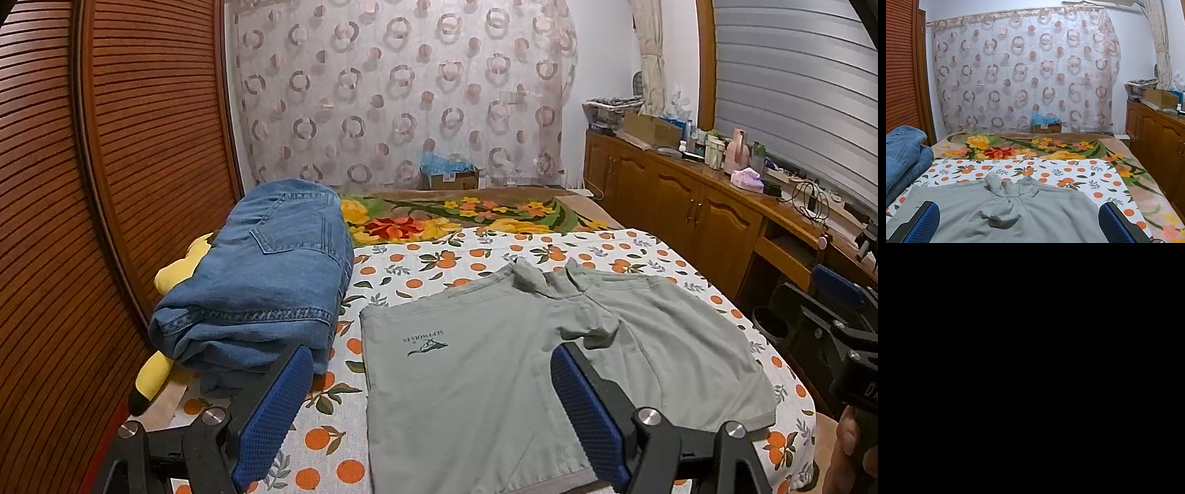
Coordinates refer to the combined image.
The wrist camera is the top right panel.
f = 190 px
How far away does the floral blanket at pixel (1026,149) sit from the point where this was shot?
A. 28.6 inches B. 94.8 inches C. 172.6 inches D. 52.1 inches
D
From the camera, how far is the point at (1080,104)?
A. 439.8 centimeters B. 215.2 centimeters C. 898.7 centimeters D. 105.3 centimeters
B
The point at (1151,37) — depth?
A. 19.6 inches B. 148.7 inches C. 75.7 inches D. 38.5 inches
C
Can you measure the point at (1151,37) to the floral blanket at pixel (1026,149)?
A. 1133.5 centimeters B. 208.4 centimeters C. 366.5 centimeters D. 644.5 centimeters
B
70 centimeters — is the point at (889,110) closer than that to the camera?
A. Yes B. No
B
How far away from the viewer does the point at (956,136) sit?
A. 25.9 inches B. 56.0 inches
B
